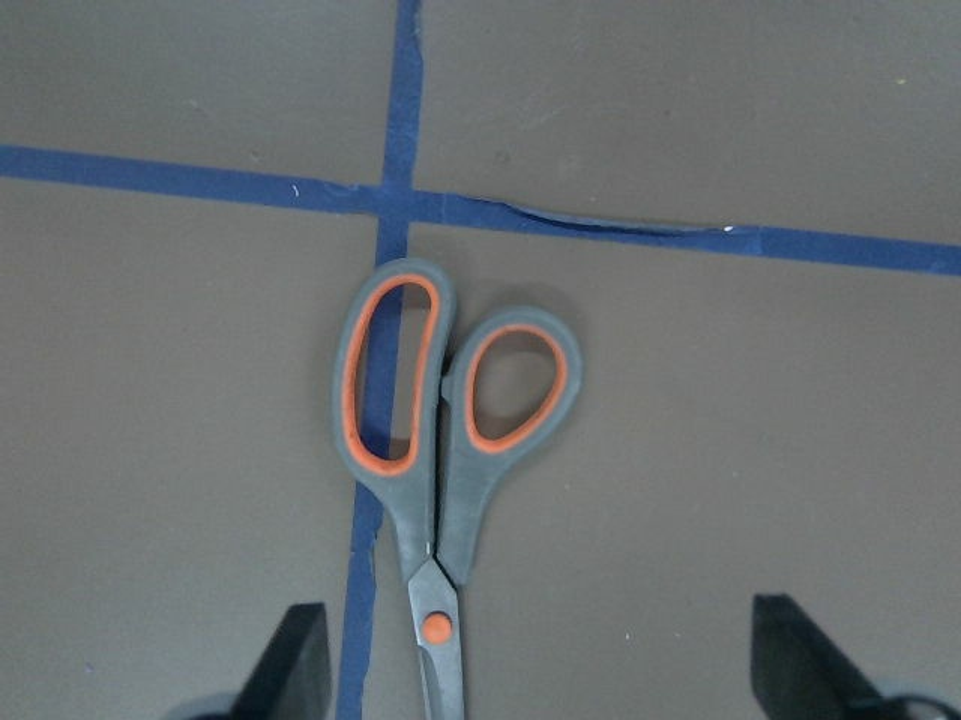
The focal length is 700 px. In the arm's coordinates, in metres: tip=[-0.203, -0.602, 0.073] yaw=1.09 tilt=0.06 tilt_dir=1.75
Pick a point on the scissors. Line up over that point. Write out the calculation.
Scissors: at (407, 498)
Spot straight below the gripper: (510, 521)
Offset right in the picture ≈ -0.033 m
Offset up in the picture ≈ 0.011 m
Picture right, in the arm's axes = (cos(yaw), sin(yaw)) = (cos(1.09), sin(1.09)) = (0.462, 0.887)
Picture up, in the arm's axes = (-sin(yaw), cos(yaw)) = (-0.887, 0.462)
Move = offset right × picture right + offset up × picture up = -0.033 × (0.462, 0.887) + 0.011 × (-0.887, 0.462) = (-0.025, -0.024) m
Target = tip + move = (-0.203, -0.602) + (-0.025, -0.024) = (-0.228, -0.626) m
Distance to move = √((-0.025)² + (-0.024)²) = 0.035 m
Lined up before moving (within 0.02 m)? 0.035 ≥ 0.02, so no
